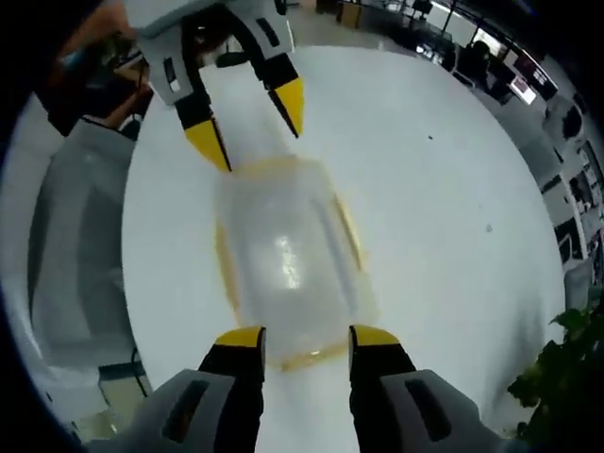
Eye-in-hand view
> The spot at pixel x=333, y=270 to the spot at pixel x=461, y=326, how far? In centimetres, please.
21.9 cm.
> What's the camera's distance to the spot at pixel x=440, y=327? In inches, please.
7.9 in.
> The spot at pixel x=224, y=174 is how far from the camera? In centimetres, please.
26.2 cm.
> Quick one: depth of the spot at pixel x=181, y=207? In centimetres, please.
24.3 cm.
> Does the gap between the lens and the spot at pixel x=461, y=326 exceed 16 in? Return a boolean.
False
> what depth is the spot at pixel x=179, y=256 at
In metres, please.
0.221 m.
